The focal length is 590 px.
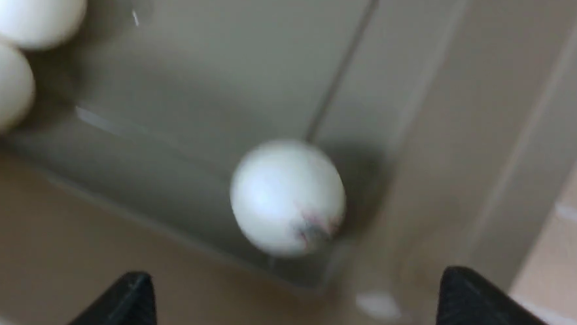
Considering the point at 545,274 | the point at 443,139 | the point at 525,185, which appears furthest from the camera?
the point at 545,274

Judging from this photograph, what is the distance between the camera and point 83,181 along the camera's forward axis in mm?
244

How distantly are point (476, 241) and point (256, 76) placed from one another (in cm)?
12.5

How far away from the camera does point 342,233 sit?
0.768ft

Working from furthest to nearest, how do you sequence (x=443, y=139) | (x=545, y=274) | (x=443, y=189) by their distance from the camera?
(x=545, y=274) > (x=443, y=139) > (x=443, y=189)

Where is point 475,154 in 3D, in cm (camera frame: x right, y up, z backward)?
(5.1, 0.2, -16.4)

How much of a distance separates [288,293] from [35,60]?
5.62 inches

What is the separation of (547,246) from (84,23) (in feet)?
0.673

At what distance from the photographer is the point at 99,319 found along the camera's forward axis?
0.308 feet

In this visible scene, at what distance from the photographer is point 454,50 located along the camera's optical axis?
230 mm

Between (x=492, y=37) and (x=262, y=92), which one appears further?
(x=262, y=92)

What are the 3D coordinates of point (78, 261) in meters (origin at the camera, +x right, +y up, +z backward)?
(-0.070, -0.033, -0.195)

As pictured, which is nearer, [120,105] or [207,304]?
[207,304]

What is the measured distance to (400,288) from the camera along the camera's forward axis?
0.170 metres

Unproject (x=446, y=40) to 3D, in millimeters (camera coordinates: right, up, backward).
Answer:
(62, 48, -234)

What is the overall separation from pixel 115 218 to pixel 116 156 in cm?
2.6

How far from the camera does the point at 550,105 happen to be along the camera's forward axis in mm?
143

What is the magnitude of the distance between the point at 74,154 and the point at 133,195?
0.100ft

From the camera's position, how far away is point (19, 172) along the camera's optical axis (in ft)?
0.797

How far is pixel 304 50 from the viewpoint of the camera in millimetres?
239

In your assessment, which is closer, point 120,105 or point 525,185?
point 525,185

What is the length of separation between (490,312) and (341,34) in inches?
6.39

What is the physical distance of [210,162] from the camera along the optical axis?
240 millimetres
